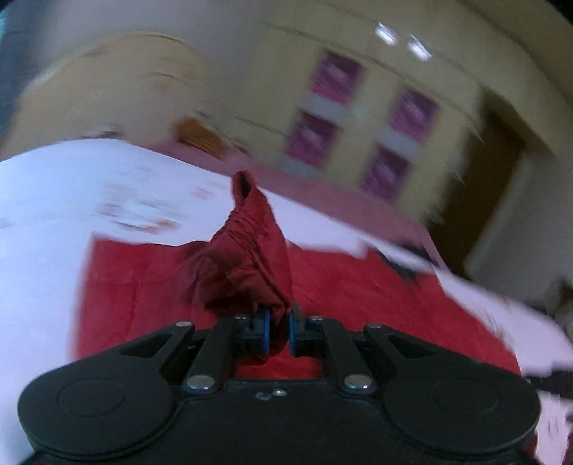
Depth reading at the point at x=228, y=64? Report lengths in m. 1.68 m.
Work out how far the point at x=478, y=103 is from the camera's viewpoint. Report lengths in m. 1.70 m.
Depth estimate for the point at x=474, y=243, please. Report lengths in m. 2.70 m.
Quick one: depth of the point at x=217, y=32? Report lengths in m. 1.30 m.
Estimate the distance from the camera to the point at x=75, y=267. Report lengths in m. 0.23 m.
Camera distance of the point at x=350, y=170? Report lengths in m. 2.29 m.
